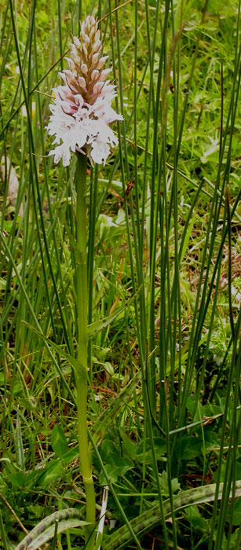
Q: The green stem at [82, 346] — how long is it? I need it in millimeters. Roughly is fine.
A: Around 195 millimetres, longest side.
